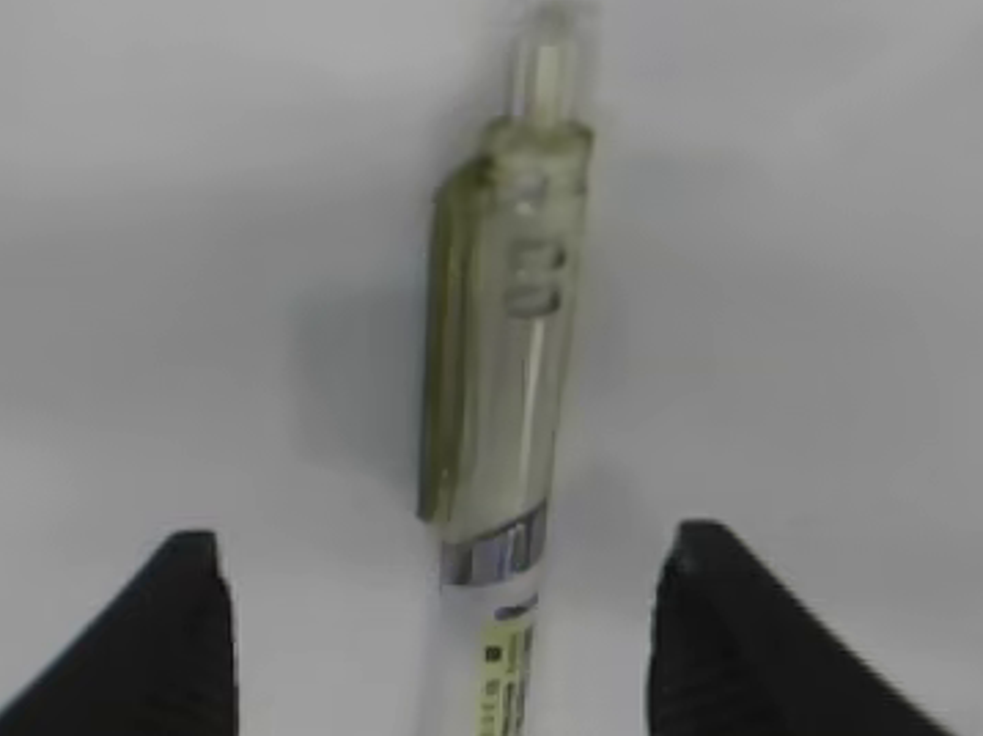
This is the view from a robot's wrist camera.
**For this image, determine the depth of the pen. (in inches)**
5.7 inches

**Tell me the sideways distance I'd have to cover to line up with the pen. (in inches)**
0.3 inches to the right

